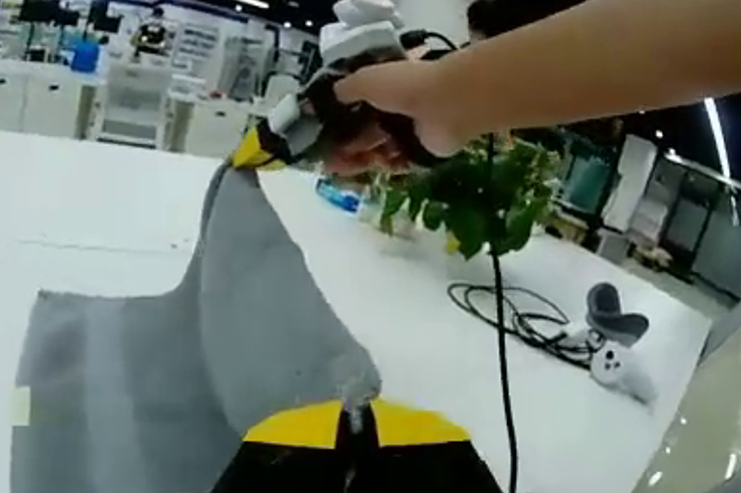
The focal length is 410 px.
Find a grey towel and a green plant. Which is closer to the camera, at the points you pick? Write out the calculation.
Grey towel: at (148, 384), depth ≈ 29.3 cm
Green plant: at (490, 206), depth ≈ 75.1 cm
Compare the depths: 29.3 < 75.1
Closer to the camera: grey towel
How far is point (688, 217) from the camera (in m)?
5.088
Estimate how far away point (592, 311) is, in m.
0.745
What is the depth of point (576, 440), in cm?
39.1
